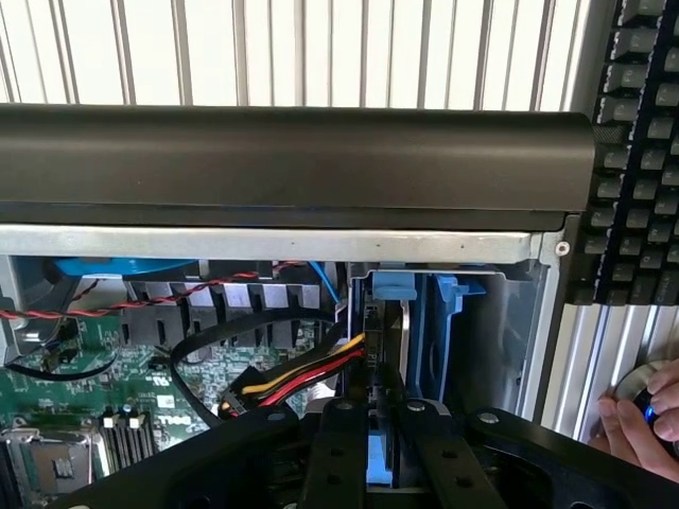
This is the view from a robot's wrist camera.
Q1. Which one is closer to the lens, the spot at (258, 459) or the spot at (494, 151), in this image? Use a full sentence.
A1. Out of the spot at (258, 459) and the spot at (494, 151), closest to the camera is the spot at (258, 459).

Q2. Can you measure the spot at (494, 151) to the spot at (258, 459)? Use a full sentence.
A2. The spot at (494, 151) and the spot at (258, 459) are 4.4 inches apart.

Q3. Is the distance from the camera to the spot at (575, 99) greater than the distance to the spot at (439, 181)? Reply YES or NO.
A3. YES

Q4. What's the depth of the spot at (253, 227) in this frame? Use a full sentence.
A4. The spot at (253, 227) is at a depth of 5.5 inches.

